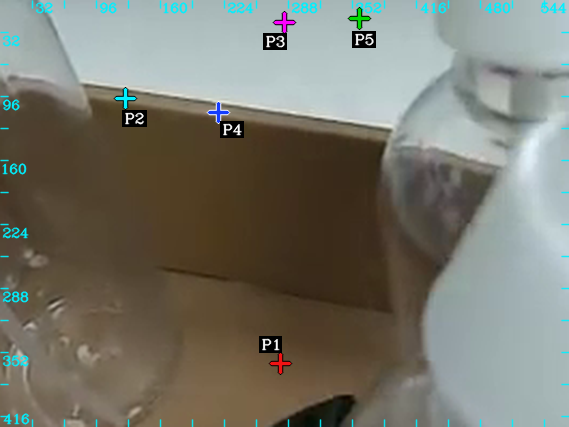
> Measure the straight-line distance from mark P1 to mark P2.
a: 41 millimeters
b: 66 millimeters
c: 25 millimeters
b: 66 millimeters
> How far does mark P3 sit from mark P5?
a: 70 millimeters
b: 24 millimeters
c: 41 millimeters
b: 24 millimeters
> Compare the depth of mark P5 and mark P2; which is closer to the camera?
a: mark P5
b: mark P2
b: mark P2
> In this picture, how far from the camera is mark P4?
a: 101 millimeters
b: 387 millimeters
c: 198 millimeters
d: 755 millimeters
c: 198 millimeters
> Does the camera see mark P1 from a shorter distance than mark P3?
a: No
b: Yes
b: Yes
